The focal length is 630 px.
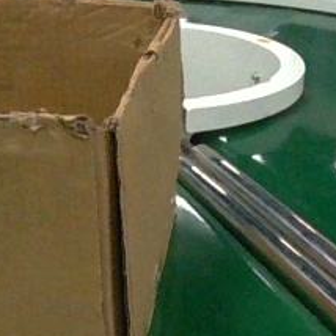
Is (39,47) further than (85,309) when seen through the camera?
Yes

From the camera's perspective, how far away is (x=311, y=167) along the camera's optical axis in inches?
30.08

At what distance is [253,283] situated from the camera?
53.1 cm

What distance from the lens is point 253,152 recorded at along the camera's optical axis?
2.635 feet

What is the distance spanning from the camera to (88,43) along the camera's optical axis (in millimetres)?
576

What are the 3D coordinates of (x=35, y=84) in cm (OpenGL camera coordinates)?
(-11.9, 7.4, -59.6)

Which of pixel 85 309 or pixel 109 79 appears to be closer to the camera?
pixel 85 309

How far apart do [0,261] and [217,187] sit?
1.378 feet

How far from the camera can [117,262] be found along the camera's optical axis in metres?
0.304

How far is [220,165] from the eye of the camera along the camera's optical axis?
2.479ft

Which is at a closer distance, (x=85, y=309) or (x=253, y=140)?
(x=85, y=309)

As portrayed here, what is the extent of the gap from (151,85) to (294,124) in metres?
0.553

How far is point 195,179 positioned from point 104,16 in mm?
224

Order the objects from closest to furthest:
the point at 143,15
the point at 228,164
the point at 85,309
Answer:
the point at 85,309 → the point at 143,15 → the point at 228,164

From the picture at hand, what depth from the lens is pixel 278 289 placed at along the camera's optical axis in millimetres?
522

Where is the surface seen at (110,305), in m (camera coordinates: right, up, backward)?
(-0.028, -0.067, -0.305)

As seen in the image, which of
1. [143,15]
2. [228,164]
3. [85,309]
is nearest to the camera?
[85,309]

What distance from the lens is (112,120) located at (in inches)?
11.02

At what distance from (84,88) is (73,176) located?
1.060ft

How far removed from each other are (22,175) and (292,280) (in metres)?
0.312

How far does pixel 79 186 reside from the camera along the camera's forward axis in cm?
28.0

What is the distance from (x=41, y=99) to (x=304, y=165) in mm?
334

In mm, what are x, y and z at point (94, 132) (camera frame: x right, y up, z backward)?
(-30, 14, -270)
